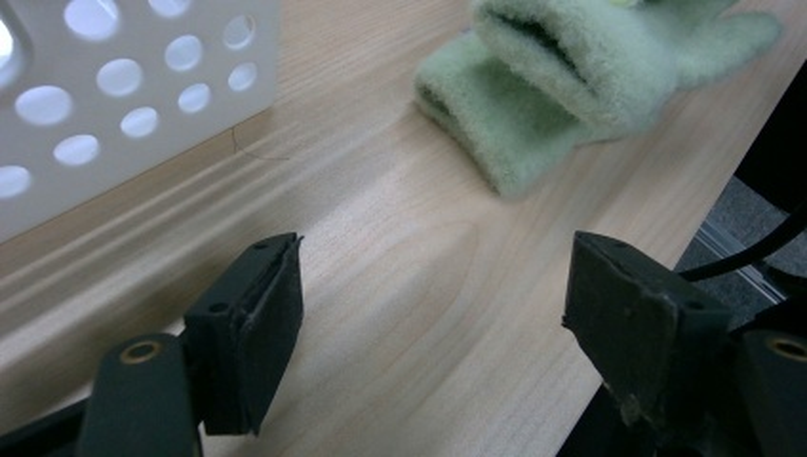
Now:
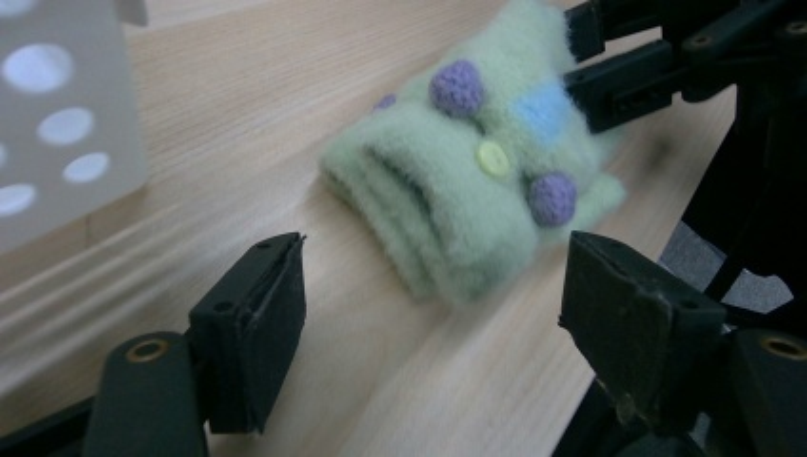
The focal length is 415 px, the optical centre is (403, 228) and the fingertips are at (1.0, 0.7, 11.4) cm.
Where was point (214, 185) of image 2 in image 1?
[323, 108]
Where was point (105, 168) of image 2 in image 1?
[253, 81]
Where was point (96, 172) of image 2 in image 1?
[247, 83]
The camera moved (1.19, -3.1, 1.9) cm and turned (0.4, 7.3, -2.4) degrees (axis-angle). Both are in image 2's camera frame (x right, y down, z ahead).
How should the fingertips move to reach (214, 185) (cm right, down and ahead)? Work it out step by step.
In image 1: (323, 108)
Lens distortion: small
Without the rotation = (323, 108) rotated by (-0.4, -7.3, 2.4) degrees = (272, 103)
Disparity in y = 103 - 185 = -82 px
Pixels from centre = 103 - 228 = -125 px
Depth = (focal length * move down - pixels from centre * move ahead) / disparity = (415 * (-3.1) - (-125) * 1.9) / (-82) = (-1286.5 - (-237.5)) / (-82) = -1049 / (-82) = 12.8 cm
Right of the camera = (x - centre x) * depth / focal length = (214 - 403) * 12.8 / 415 = -5.8 cm
Down from the camera = (y - centre y) * depth / focal length = (185 - 228) * 12.8 / 415 = -1.3 cm
Offset = (right, down, depth) - fingertips = (-5.8, -1.3, 12.8) - (1.0, 0.7, 11.4) = (-6.8, -2.0, 1.4) cm
Between the fingers? no
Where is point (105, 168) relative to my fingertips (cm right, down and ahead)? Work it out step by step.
In image 1: (253, 81)
Lens distortion: small
Without the rotation = (253, 81) rotated by (-0.4, -7.3, 2.4) degrees = (197, 69)
Disparity in y = 69 - 168 = -99 px
Pixels from centre = 69 - 228 = -159 px
Depth = (focal length * move down - pixels from centre * move ahead) / disparity = (415 * (-3.1) - (-159) * 1.9) / (-99) = (-1286.5 - (-302.1)) / (-99) = -984.4 / (-99) = 9.9 cm
Right of the camera = (x - centre x) * depth / focal length = (105 - 403) * 9.9 / 415 = -7.1 cm
Down from the camera = (y - centre y) * depth / focal length = (168 - 228) * 9.9 / 415 = -1.4 cm
Offset = (right, down, depth) - fingertips = (-7.1, -1.4, 9.9) - (1.0, 0.7, 11.4) = (-8.1, -2.1, -1.5) cm
Between the fingers? no
